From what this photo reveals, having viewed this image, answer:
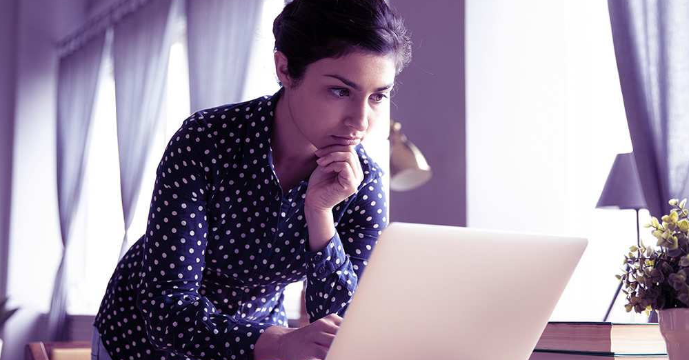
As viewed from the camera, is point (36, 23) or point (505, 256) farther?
point (36, 23)

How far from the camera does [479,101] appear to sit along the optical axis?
2.39m

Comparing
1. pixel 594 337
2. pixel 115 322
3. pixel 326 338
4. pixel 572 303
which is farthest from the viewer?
pixel 572 303

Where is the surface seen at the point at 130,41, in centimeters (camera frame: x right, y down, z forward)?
(-142, -91, 484)

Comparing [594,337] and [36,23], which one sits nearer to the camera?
[594,337]

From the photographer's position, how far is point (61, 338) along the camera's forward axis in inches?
197

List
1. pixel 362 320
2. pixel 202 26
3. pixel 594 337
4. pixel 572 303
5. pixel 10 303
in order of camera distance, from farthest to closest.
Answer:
pixel 10 303, pixel 202 26, pixel 572 303, pixel 594 337, pixel 362 320

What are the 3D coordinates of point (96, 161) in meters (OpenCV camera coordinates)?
(-1.86, -0.14, 5.46)

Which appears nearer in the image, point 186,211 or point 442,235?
point 442,235

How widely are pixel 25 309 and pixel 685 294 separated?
5405 millimetres

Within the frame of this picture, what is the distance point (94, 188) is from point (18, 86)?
0.96m

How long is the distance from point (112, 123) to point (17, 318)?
1.58m

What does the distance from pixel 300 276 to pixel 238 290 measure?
12 cm

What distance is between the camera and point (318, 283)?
4.07ft

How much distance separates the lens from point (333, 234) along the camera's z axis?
4.12ft

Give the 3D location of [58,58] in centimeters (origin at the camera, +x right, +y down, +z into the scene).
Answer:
(-225, -96, 575)

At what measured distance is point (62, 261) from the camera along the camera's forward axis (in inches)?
201

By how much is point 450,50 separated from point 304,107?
4.32ft

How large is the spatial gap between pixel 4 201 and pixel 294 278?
486 centimetres

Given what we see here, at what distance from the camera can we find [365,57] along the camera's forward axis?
118 cm

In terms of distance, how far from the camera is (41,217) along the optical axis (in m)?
5.61

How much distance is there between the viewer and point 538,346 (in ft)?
3.91

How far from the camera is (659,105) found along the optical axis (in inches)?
75.6
